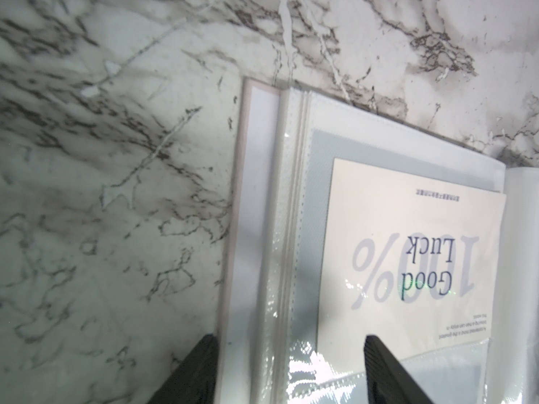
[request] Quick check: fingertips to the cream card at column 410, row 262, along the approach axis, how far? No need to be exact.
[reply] About 41 millimeters
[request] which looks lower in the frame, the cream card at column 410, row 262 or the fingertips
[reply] The fingertips
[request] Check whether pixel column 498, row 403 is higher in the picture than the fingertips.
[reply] No
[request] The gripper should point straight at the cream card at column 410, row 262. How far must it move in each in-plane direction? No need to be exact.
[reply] Right 65 millimeters and up 7 millimeters
